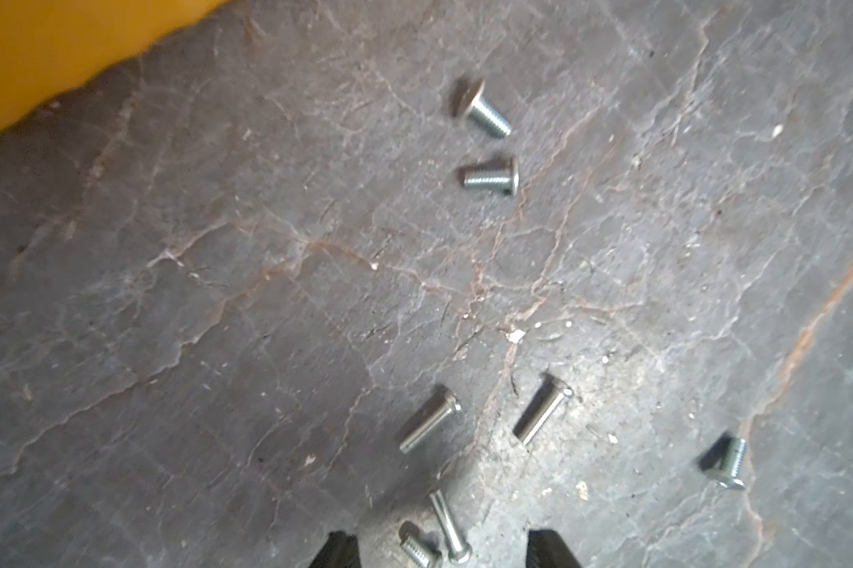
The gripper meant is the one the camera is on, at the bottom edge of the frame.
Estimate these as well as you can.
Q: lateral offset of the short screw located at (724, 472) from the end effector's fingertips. 100 millimetres right.
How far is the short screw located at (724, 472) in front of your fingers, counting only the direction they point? 40 millimetres.
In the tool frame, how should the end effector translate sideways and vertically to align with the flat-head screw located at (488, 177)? 15 millimetres right; 74 millimetres up.
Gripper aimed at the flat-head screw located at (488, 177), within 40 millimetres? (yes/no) No.
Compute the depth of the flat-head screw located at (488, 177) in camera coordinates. 113 millimetres.
